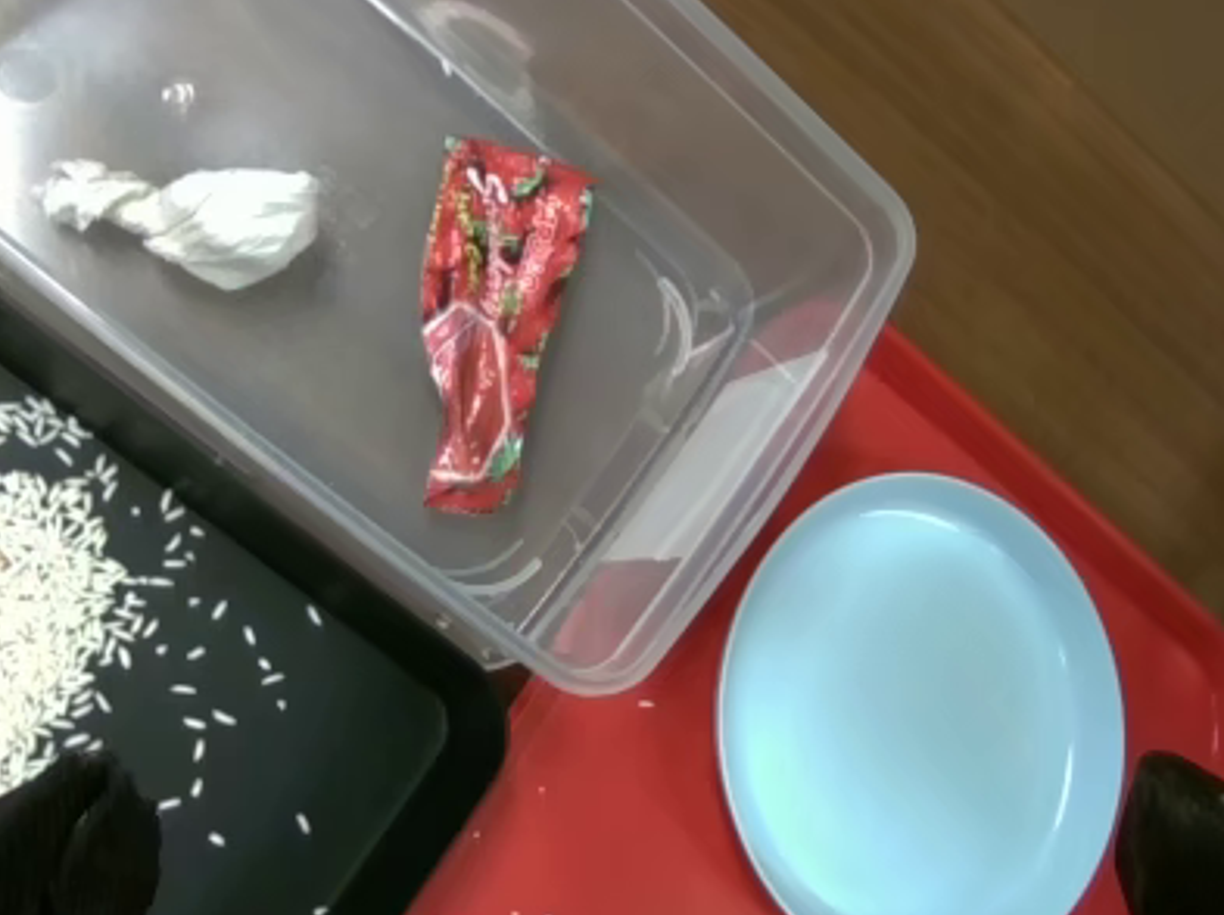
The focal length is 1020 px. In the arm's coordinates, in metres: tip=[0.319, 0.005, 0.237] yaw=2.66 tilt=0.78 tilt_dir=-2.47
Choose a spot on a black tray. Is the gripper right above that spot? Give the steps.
Black tray: at (375, 757)
Going straight down, the gripper lands at: (339, 726)
Offset right in the picture ≈ 0.012 m
Offset up in the picture ≈ -0.010 m
Picture right, in the arm's axes = (cos(yaw), sin(yaw)) = (cos(2.66), sin(2.66)) = (-0.886, 0.463)
Picture up, in the arm's axes = (-sin(yaw), cos(yaw)) = (-0.463, -0.886)
Move = offset right × picture right + offset up × picture up = 0.012 × (-0.886, 0.463) + (-0.010) × (-0.463, -0.886) = (-0.006, 0.014) m
New position = tip + move = (0.319, 0.005) + (-0.006, 0.014) = (0.313, 0.019) m
Distance to move = √((-0.006)² + 0.014²) = 0.015 m
Lined up (within 0.02 m)? 0.015 < 0.02, so yes
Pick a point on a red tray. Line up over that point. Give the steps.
Red tray: at (596, 907)
Going straight down, the gripper lands at: (339, 726)
Offset right in the picture ≈ 0.087 m
Offset up in the picture ≈ -0.058 m
Picture right, in the arm's axes = (cos(yaw), sin(yaw)) = (cos(2.66), sin(2.66)) = (-0.886, 0.463)
Picture up, in the arm's axes = (-sin(yaw), cos(yaw)) = (-0.463, -0.886)
Move = offset right × picture right + offset up × picture up = 0.087 × (-0.886, 0.463) + (-0.058) × (-0.463, -0.886) = (-0.050, 0.092) m
New position = tip + move = (0.319, 0.005) + (-0.050, 0.092) = (0.269, 0.097) m
Distance to move = √((-0.050)² + 0.092²) = 0.105 m
Lined up to begin with (within 0.02 m)? 0.105 ≥ 0.02, so no
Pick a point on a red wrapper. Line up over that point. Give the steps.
Red wrapper: at (515, 206)
Going straight down, the gripper lands at: (339, 726)
Offset right in the picture ≈ 0.045 m
Offset up in the picture ≈ 0.180 m
Picture right, in the arm's axes = (cos(yaw), sin(yaw)) = (cos(2.66), sin(2.66)) = (-0.886, 0.463)
Picture up, in the arm's axes = (-sin(yaw), cos(yaw)) = (-0.463, -0.886)
Move = offset right × picture right + offset up × picture up = 0.045 × (-0.886, 0.463) + 0.180 × (-0.463, -0.886) = (-0.123, -0.139) m
New position = tip + move = (0.319, 0.005) + (-0.123, -0.139) = (0.196, -0.134) m
Distance to move = √((-0.123)² + (-0.139)²) = 0.186 m
Lined up to begin with (within 0.02 m)? 0.186 ≥ 0.02, so no
